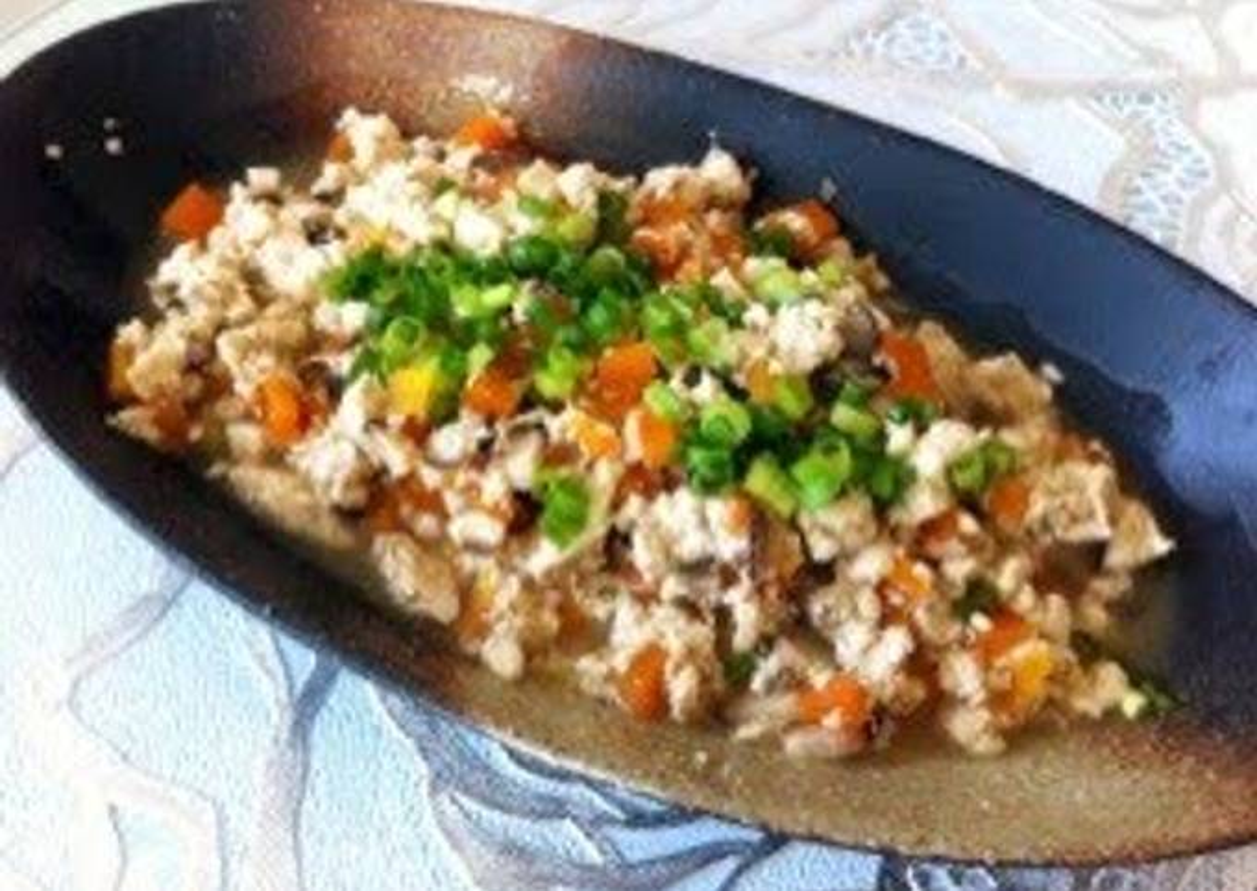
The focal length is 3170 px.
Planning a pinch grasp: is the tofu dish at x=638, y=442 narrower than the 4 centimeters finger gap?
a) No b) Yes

a)

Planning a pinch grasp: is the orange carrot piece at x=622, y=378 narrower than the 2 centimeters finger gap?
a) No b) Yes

b)

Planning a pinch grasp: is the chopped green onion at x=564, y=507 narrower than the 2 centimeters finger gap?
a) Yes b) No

a)

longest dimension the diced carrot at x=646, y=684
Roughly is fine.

1 centimeter

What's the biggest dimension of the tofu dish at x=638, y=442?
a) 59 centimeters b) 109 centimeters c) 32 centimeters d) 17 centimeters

d)

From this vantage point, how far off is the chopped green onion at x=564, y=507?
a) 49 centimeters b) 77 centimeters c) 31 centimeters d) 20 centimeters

a)

